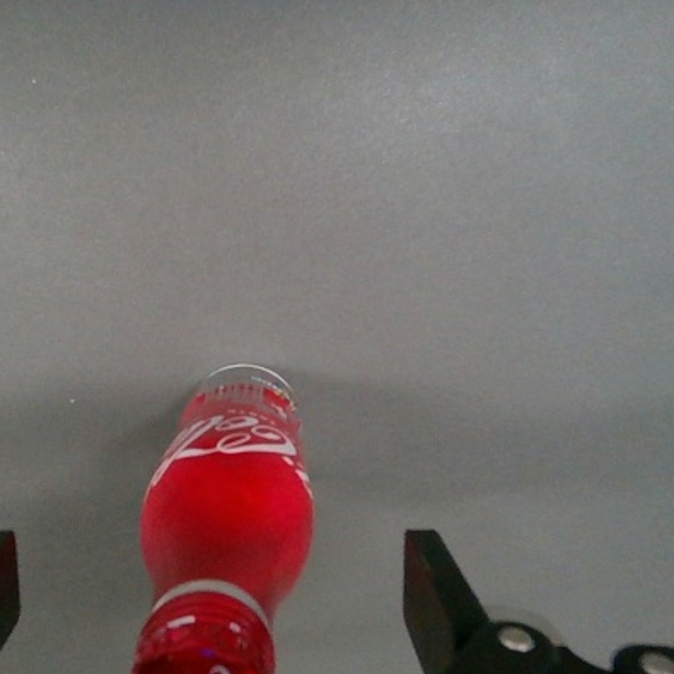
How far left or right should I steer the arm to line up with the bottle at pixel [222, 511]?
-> 0.4 centimetres right
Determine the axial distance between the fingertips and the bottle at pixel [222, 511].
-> 1.4 centimetres
